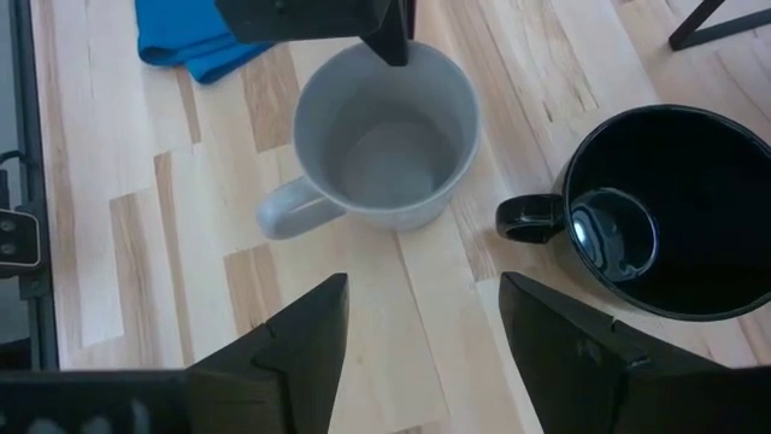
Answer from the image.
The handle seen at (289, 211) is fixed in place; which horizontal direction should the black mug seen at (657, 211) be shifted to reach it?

left

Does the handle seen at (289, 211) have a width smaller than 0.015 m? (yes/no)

No

